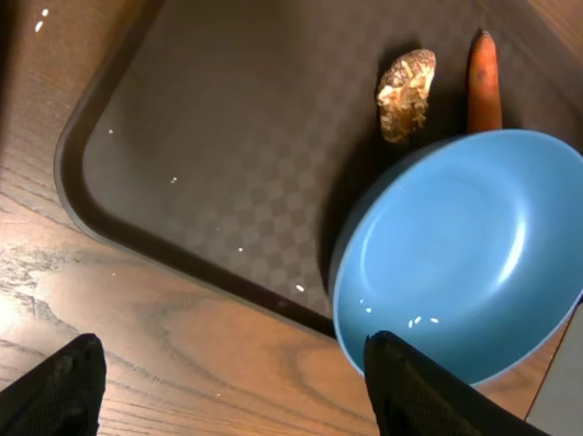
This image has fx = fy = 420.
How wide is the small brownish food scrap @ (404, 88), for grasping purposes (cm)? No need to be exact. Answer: 3
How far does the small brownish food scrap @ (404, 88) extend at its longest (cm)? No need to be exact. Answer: 6
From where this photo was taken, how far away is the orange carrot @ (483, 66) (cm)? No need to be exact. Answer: 31
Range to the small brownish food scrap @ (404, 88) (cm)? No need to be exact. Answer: 28
